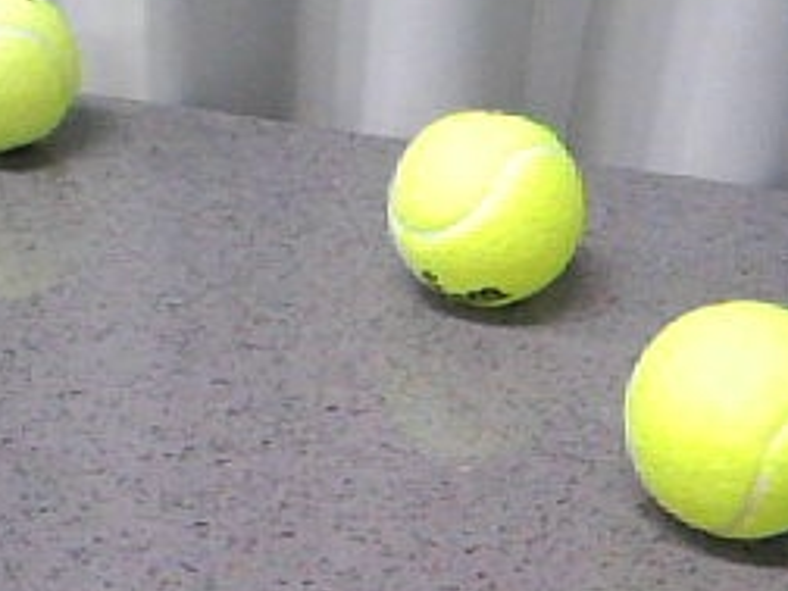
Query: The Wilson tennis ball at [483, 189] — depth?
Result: The depth is 50.4 cm.
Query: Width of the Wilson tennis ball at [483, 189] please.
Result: It measures about 6.6 cm.
